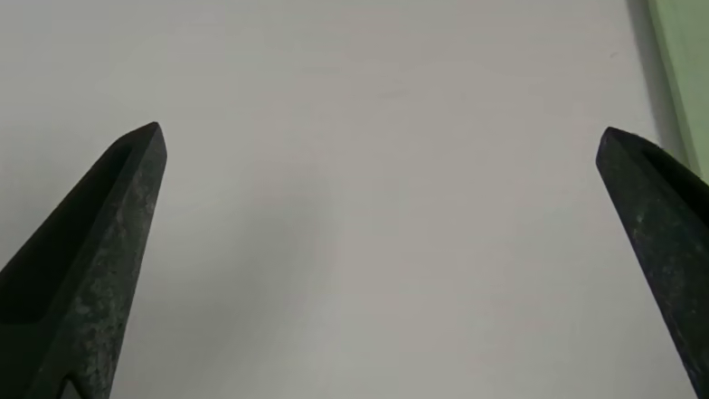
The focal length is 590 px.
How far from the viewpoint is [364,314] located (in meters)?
0.275

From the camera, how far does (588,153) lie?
301 mm

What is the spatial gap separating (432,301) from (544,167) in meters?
0.090

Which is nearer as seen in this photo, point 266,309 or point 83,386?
point 83,386

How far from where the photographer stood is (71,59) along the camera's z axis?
1.058 ft

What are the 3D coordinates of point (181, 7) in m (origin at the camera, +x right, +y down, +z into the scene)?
(-0.102, -0.113, 0.334)

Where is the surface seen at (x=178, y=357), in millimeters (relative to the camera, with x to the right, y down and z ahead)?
(-80, 72, 269)

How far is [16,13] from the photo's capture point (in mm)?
334

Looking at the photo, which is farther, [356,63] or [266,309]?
[356,63]

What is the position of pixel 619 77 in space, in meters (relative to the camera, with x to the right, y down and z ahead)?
(0.144, -0.066, 0.316)

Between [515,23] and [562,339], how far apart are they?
17.3cm

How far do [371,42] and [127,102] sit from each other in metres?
0.139

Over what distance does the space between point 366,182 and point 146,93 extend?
13.1cm

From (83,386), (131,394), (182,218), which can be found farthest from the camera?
(182,218)

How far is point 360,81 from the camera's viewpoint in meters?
0.316

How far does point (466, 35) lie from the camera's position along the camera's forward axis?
0.326 m

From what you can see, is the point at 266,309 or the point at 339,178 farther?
the point at 339,178

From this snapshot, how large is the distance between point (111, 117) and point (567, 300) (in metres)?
0.250

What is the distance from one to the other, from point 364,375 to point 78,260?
20.0 centimetres

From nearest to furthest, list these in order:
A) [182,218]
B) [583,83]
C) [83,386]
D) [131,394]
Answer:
[83,386] < [131,394] < [182,218] < [583,83]

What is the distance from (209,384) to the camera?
265 mm

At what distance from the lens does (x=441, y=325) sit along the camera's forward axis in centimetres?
27.3

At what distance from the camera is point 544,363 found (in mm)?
267
